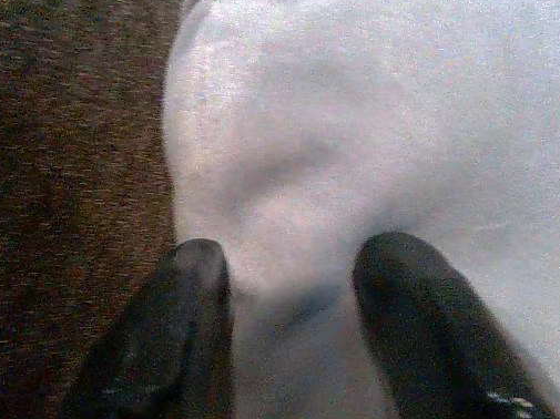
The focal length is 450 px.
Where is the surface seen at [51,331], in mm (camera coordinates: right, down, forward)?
(-48, 26, 92)

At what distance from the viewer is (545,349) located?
3.94 inches

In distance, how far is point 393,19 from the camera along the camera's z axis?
103mm

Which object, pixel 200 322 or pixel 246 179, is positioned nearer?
pixel 200 322

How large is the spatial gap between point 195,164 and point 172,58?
0.027 meters

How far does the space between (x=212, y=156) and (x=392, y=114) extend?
0.040 m

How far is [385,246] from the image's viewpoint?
0.092 meters

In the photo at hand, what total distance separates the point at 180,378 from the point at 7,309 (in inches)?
1.77

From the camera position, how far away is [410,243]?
0.091 metres

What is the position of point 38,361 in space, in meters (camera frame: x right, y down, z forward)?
(-0.050, 0.031, 0.091)

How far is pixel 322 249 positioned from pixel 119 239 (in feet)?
0.155

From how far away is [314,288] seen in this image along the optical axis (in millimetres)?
98

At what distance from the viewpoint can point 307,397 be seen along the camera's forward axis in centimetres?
9.8

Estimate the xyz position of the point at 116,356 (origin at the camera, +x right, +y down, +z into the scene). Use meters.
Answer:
(-0.023, 0.021, 0.063)

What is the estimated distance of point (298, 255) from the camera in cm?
9.8

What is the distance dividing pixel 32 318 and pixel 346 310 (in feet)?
0.213

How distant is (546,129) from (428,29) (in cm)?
3.5

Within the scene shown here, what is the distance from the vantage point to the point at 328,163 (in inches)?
3.90

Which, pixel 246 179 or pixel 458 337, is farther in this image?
pixel 246 179

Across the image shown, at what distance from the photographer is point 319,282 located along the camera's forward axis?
0.098 m
